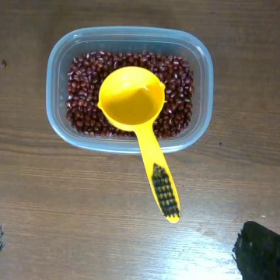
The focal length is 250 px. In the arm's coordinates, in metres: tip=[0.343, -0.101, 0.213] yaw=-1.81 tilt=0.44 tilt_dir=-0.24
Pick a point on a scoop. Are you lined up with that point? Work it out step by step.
Scoop: at (132, 97)
Going straight down, the gripper lands at: (121, 169)
Offset right in the picture ≈ 0.010 m
Offset up in the picture ≈ 0.080 m
Picture right, in the arm's axes = (cos(yaw), sin(yaw)) = (cos(-1.81), sin(-1.81)) = (-0.237, -0.972)
Picture up, in the arm's axes = (-sin(yaw), cos(yaw)) = (0.972, -0.237)
Move = offset right × picture right + offset up × picture up = 0.010 × (-0.237, -0.972) + 0.080 × (0.972, -0.237) = (0.075, -0.029) m
New position = tip + move = (0.343, -0.101) + (0.075, -0.029) = (0.418, -0.130) m
Length of the move = √(0.075² + (-0.029)²) = 0.080 m
Lined up (within 0.02 m)? 0.080 ≥ 0.02, so no
